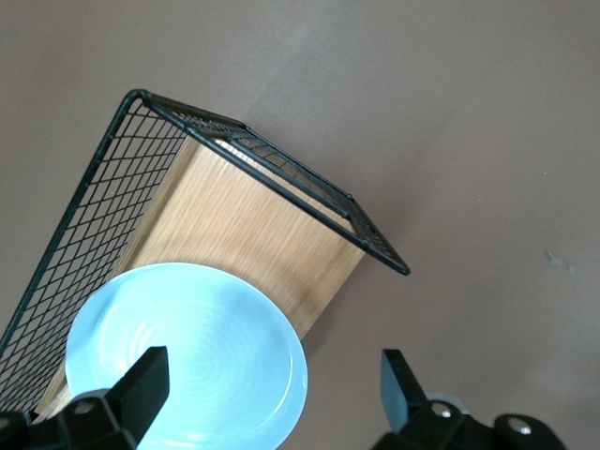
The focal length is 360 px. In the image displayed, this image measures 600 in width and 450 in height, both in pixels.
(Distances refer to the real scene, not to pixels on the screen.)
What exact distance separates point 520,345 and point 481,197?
0.20m

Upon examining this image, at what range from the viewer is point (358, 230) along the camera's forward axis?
206mm

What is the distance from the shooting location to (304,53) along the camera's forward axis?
1.272 ft

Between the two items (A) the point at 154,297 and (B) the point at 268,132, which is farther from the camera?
(B) the point at 268,132

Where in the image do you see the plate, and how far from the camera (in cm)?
(187,356), 28.2 cm

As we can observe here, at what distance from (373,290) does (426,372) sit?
5.38 inches

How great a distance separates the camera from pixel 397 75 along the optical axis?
0.39 metres

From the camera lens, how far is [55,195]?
429mm

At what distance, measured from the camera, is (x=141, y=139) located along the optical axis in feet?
1.36

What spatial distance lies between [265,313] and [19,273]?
0.38 m

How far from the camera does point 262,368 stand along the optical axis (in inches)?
11.09

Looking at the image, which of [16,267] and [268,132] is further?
[16,267]

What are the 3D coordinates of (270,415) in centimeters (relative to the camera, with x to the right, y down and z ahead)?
(-2.6, 15.2, 28.9)

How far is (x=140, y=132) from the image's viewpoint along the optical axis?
0.41 m

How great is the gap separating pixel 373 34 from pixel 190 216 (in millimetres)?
277

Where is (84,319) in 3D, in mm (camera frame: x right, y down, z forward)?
(-162, 69, 267)

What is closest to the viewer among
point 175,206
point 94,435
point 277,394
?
point 94,435

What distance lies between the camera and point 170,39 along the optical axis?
38.7cm
